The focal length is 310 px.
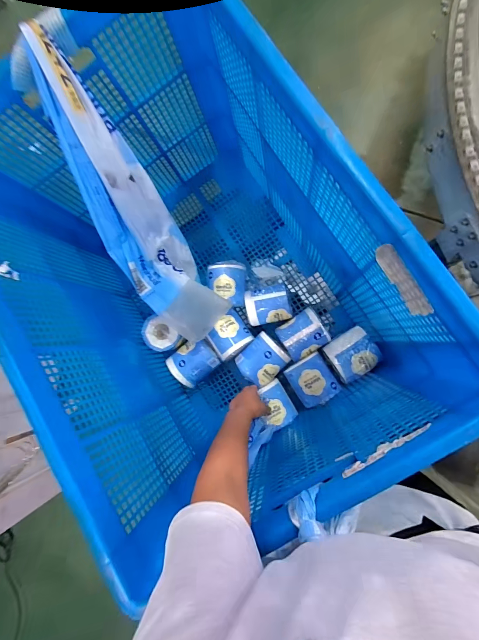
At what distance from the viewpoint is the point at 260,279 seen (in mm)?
894

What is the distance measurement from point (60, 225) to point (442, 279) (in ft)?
2.654

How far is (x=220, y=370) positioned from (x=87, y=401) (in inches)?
16.76

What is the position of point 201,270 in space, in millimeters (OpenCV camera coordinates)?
(-113, -149, 924)

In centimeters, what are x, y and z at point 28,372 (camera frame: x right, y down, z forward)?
(-30.9, 7.7, 45.2)

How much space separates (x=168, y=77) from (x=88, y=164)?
25.3 centimetres

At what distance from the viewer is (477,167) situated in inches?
21.96

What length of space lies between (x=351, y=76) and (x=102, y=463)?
1979 mm

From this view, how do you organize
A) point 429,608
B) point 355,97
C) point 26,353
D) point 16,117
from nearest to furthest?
point 429,608, point 26,353, point 16,117, point 355,97

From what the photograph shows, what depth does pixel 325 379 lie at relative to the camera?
29.72 inches

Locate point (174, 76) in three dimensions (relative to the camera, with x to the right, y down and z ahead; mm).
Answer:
(-134, -502, 637)

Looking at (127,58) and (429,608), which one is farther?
(127,58)

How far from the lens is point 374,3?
157.5 centimetres

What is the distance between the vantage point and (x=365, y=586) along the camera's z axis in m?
0.229

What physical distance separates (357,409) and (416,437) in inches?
8.50

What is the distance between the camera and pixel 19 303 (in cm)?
52.0

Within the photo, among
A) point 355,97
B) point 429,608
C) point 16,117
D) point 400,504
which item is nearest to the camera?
point 429,608

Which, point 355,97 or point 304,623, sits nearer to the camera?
point 304,623

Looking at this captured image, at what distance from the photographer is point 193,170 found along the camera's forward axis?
0.920 meters

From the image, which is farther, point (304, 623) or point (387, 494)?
point (387, 494)

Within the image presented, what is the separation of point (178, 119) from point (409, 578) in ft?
2.903

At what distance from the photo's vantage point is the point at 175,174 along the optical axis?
2.929 ft

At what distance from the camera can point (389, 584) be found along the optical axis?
0.226m
